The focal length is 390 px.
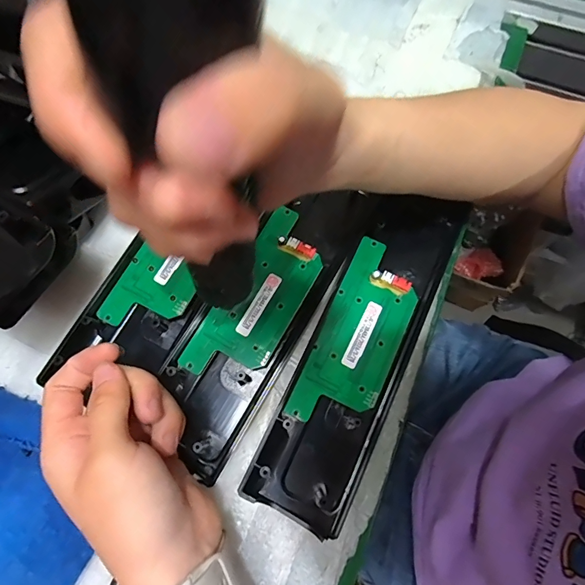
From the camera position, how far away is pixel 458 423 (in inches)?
14.93

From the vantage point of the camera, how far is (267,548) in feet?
0.79

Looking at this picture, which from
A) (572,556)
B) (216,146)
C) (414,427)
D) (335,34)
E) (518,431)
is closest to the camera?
(216,146)

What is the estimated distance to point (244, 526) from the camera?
0.24m

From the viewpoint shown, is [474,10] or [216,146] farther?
[474,10]

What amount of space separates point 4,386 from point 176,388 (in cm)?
12.1

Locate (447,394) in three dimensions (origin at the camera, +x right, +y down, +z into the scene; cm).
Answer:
(16.5, 10.9, 41.6)

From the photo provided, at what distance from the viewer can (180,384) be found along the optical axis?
0.27 meters

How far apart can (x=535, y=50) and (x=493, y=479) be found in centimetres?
41.4

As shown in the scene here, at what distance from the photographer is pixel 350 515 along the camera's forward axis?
25.2cm

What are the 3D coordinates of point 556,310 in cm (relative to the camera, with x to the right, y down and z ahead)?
(70.3, 4.9, 103.7)

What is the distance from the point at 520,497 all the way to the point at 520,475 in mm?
15

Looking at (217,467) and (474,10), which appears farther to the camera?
(474,10)

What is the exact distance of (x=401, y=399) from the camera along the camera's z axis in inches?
10.71

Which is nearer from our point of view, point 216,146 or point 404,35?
point 216,146

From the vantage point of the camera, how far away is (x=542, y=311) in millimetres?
1059

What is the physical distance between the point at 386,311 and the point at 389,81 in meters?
0.21

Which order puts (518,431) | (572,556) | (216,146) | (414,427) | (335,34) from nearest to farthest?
1. (216,146)
2. (572,556)
3. (518,431)
4. (335,34)
5. (414,427)

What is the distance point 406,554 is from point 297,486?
0.692ft

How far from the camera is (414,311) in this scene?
28.0 centimetres

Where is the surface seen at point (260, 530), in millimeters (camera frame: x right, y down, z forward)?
(-20, 149, 244)

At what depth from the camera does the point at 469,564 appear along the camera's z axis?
0.32 m

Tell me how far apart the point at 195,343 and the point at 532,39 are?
0.44 m
